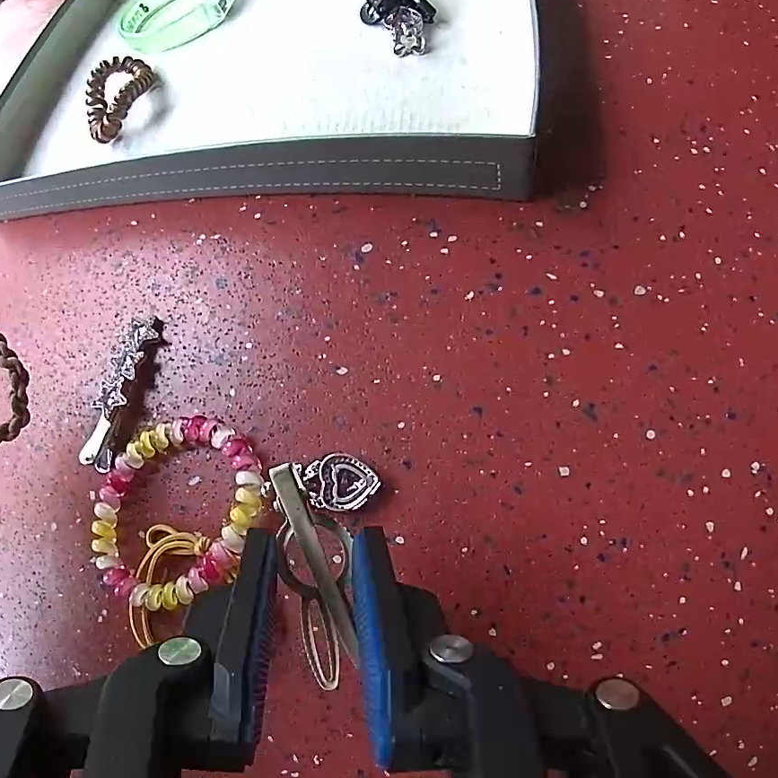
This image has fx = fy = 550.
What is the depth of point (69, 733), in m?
0.062
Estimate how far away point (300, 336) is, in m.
0.193
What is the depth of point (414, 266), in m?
0.187
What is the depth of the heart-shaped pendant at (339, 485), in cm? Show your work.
True span: about 2.0 cm
Edge pixels: (330, 453), (348, 513)
Apparent span = sqrt((348 - 330)^2 + (513 - 453)^2) = 63 px
Distance from the camera = focal length * true span / apparent span = 550 * 2.0 / 63 = 17.5 cm
